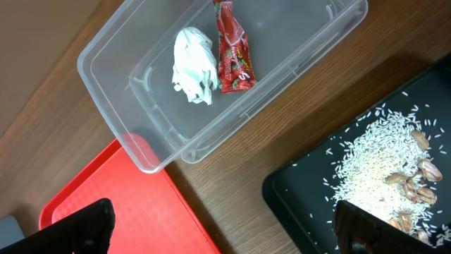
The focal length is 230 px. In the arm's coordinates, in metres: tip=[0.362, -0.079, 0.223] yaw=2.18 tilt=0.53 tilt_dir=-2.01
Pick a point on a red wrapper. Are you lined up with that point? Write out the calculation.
Red wrapper: at (237, 76)
Where the gripper would land: (271, 156)
Gap right in the picture: about -0.044 m
Gap up in the picture: about 0.109 m
Picture right, in the arm's axes = (cos(yaw), sin(yaw)) = (cos(2.18), sin(2.18)) = (-0.572, 0.820)
Picture up, in the arm's axes = (-sin(yaw), cos(yaw)) = (-0.820, -0.572)
Move = gap right * picture right + gap up * picture up = -0.044 * (-0.572, 0.820) + 0.109 * (-0.820, -0.572) = (-0.064, -0.098) m
Target = tip + move = (0.362, -0.079) + (-0.064, -0.098) = (0.298, -0.177) m
Length of the move = sqrt((-0.064)^2 + (-0.098)^2) = 0.117 m
Lined up (within 0.02 m)? 0.117 >= 0.02, so no
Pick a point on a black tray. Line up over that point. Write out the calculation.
Black tray: at (294, 190)
Where the gripper would land: (271, 156)
Gap right in the picture: about 0.032 m
Gap up in the picture: about -0.045 m
Picture right, in the arm's axes = (cos(yaw), sin(yaw)) = (cos(2.18), sin(2.18)) = (-0.572, 0.820)
Picture up, in the arm's axes = (-sin(yaw), cos(yaw)) = (-0.820, -0.572)
Move = gap right * picture right + gap up * picture up = 0.032 * (-0.572, 0.820) + (-0.045) * (-0.820, -0.572) = (0.019, 0.052) m
Target = tip + move = (0.362, -0.079) + (0.019, 0.052) = (0.381, -0.027) m
Length of the move = sqrt(0.019^2 + 0.052^2) = 0.055 m
Already lined up (within 0.02 m)? 0.055 >= 0.02, so no
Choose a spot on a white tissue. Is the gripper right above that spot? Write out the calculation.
White tissue: at (194, 61)
Where the gripper would land: (271, 156)
Gap right in the picture: about -0.102 m
Gap up in the picture: about 0.132 m
Picture right, in the arm's axes = (cos(yaw), sin(yaw)) = (cos(2.18), sin(2.18)) = (-0.572, 0.820)
Picture up, in the arm's axes = (-sin(yaw), cos(yaw)) = (-0.820, -0.572)
Move = gap right * picture right + gap up * picture up = -0.102 * (-0.572, 0.820) + 0.132 * (-0.820, -0.572) = (-0.050, -0.159) m
Target = tip + move = (0.362, -0.079) + (-0.050, -0.159) = (0.312, -0.238) m
Length of the move = sqrt((-0.050)^2 + (-0.159)^2) = 0.167 m
Lined up (within 0.02 m)? 0.167 >= 0.02, so no
